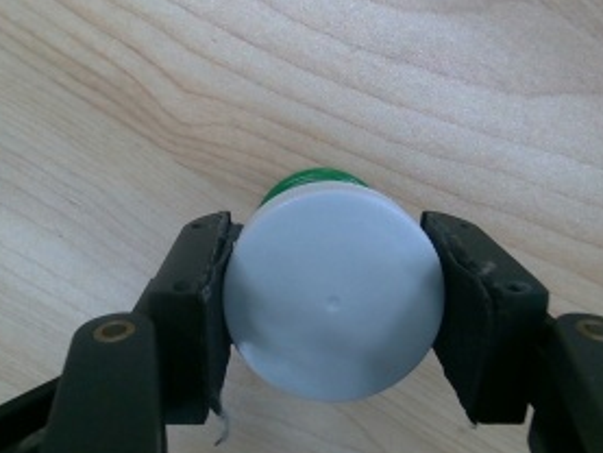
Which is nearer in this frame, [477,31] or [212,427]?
[477,31]

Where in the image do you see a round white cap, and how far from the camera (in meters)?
(331, 301), 0.086 meters

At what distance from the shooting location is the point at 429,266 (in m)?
0.087

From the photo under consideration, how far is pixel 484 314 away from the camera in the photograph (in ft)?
0.247

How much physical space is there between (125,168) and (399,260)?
0.284ft

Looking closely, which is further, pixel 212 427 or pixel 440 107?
pixel 212 427

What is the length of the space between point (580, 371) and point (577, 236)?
0.289ft

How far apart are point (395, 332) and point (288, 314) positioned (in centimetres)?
2.0

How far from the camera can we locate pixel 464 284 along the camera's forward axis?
8.2 cm

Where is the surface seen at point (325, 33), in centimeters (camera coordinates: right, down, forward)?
(0.6, -5.2, 12.7)

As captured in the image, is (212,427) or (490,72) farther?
(212,427)

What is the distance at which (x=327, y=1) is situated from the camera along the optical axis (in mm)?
125

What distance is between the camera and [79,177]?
0.442 ft

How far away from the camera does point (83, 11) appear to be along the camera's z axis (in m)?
0.126

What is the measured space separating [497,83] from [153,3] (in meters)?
0.095

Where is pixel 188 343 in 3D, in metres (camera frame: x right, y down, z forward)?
(-0.018, 0.018, 0.074)

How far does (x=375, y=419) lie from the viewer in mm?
150

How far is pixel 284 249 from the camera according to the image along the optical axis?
0.278 feet
